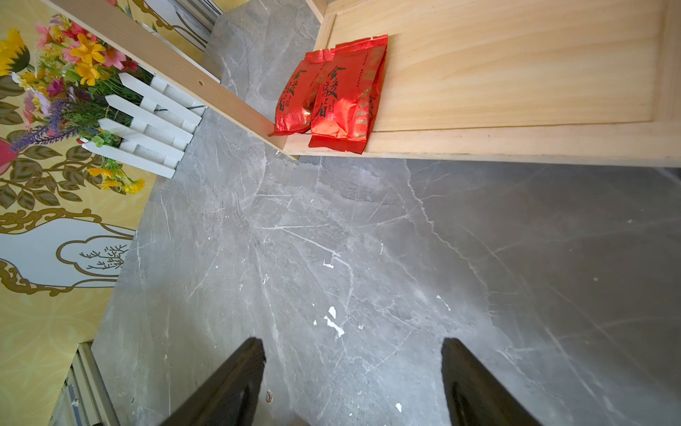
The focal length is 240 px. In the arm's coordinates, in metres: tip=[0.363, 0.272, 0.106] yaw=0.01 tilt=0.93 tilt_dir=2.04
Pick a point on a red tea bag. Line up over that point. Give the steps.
Red tea bag: at (299, 95)
Spot straight below the gripper: (419, 330)
Offset right in the picture ≈ -0.084 m
Offset up in the picture ≈ 0.199 m
Picture right, in the arm's axes = (cos(yaw), sin(yaw)) = (cos(0.01), sin(0.01)) = (1.000, 0.010)
Picture up, in the arm's axes = (-sin(yaw), cos(yaw)) = (-0.010, 1.000)
Move = offset right × picture right + offset up × picture up = -0.084 × (1.000, 0.010) + 0.199 × (-0.010, 1.000) = (-0.086, 0.198) m
New position = tip + move = (0.363, 0.272) + (-0.086, 0.198) = (0.277, 0.470) m
Distance to move = √((-0.086)² + 0.198²) = 0.216 m
Lined up already (within 0.02 m)? 0.216 ≥ 0.02, so no
